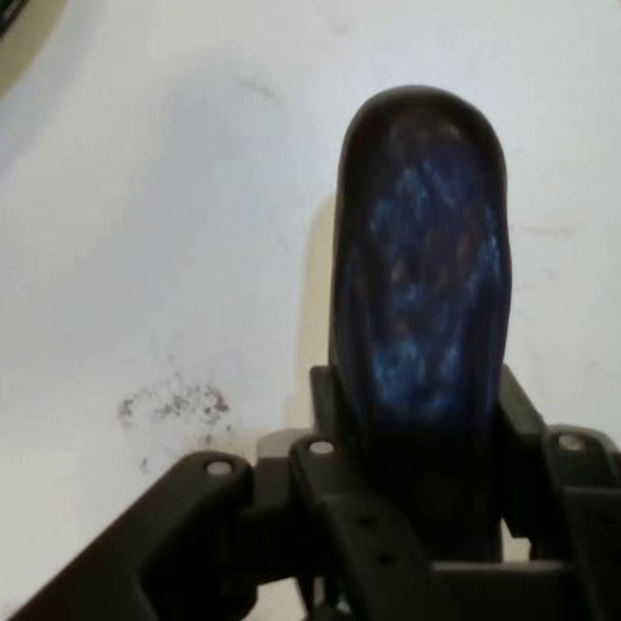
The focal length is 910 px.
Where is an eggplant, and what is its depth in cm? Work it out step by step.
Position in the image: (424, 258)
Opposite edges: (330, 318), (506, 326)
Span in pixels = sqrt((506 - 330)^2 + (326 - 318)^2) = 176 px
True span ≈ 3.1 cm
Distance from the camera = focal length * true span / span in pixels = 910 * 3.1 / 176 = 16.0 cm
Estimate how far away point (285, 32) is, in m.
0.29
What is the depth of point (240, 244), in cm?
28.7
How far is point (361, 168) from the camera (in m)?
0.17
